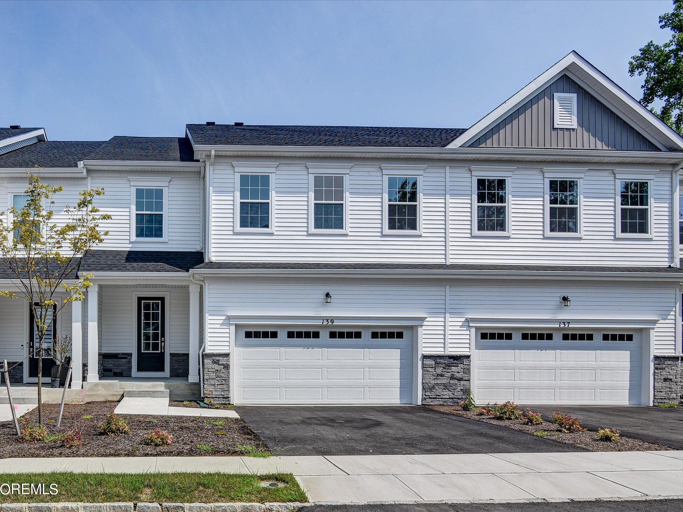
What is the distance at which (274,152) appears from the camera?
16370mm

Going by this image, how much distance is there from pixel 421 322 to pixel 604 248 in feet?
17.9

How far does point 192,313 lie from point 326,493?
32.9 ft

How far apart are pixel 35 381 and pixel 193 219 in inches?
252

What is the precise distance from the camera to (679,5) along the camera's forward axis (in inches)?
1053

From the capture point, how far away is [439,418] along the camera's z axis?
14142mm

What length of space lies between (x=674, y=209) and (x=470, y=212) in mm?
5619

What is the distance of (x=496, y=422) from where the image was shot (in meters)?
13.8

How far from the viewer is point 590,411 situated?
1574 cm

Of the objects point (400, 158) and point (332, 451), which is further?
point (400, 158)

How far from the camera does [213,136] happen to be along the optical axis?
56.4 ft

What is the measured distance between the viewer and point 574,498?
7.65m

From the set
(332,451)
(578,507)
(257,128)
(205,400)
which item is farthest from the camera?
(257,128)

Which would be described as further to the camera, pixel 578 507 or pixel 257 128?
pixel 257 128

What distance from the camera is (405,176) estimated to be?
16.9 meters

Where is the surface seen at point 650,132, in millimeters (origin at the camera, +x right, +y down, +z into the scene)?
(8385, -3354, 17329)

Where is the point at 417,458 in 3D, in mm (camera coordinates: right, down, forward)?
(1149, 3062, 9577)

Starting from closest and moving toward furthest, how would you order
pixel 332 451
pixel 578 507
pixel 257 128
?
pixel 578 507 < pixel 332 451 < pixel 257 128

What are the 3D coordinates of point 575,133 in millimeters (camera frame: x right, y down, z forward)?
(6356, -3338, 17296)

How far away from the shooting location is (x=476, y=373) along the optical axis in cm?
1668

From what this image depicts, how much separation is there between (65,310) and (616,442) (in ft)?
48.8

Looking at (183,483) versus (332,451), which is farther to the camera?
(332,451)

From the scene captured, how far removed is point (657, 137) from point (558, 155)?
284 cm
